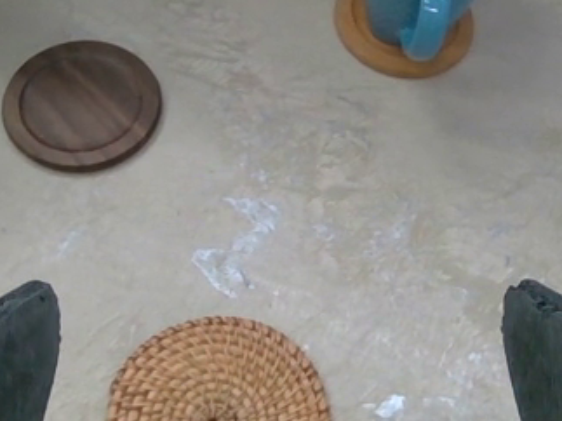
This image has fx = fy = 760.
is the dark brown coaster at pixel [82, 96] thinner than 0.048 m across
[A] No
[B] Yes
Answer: A
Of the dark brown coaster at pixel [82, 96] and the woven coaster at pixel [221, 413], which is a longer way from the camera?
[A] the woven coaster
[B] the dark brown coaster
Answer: B
